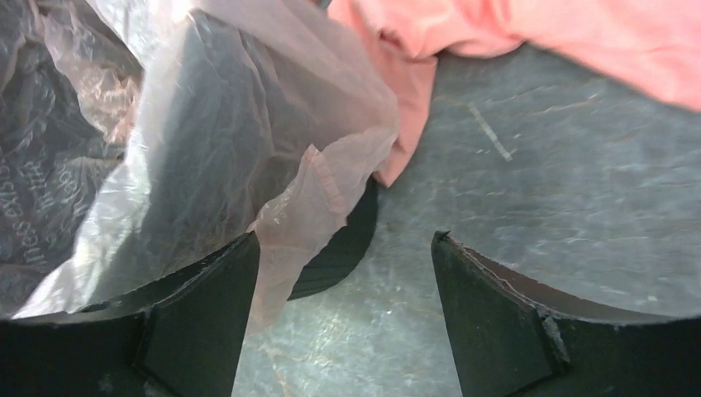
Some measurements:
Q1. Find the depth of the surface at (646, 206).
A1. 28.0 cm.

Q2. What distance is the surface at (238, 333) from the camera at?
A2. 12.0 cm.

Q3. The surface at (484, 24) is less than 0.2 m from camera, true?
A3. Nope.

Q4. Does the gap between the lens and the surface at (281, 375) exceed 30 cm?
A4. Yep.

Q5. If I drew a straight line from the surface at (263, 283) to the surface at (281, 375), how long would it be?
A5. 23.7 cm.

